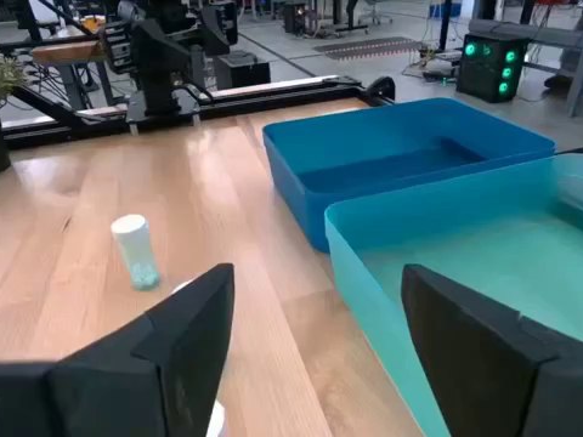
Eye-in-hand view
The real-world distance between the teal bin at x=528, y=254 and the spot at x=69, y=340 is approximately 38 cm.
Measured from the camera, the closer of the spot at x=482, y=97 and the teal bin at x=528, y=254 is the teal bin at x=528, y=254.
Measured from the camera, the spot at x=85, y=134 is 67 cm away.
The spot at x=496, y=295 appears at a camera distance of 30 cm.
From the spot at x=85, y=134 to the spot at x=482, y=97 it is 384 cm.
